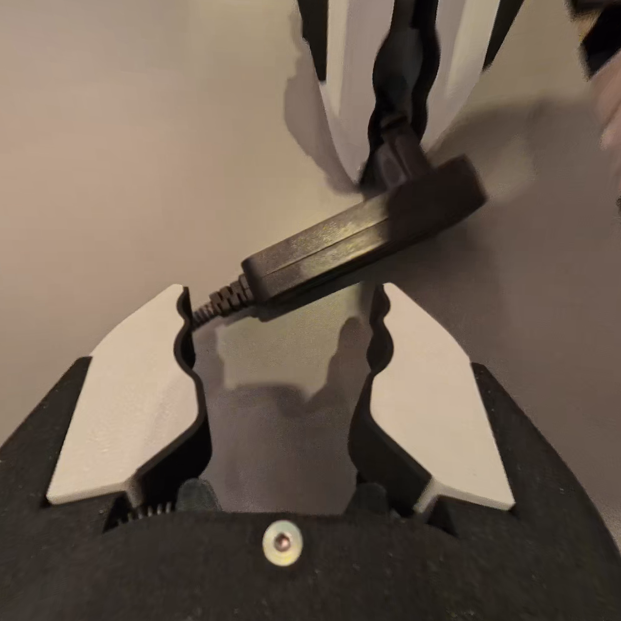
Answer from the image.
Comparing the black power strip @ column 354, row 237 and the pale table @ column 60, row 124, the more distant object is the pale table.
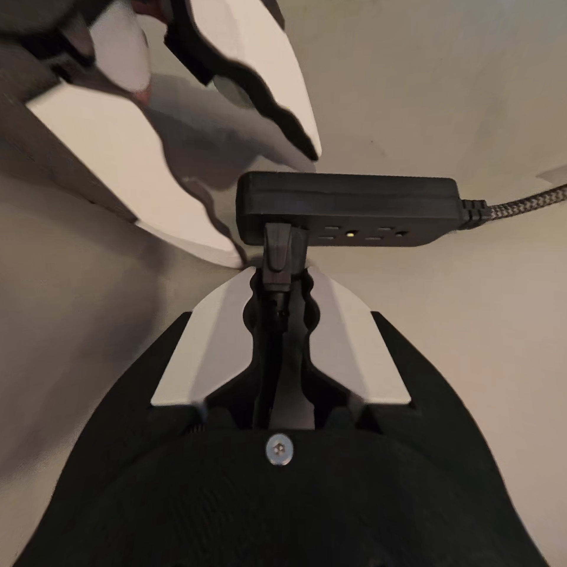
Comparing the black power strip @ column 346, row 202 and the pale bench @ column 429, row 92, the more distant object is the pale bench.
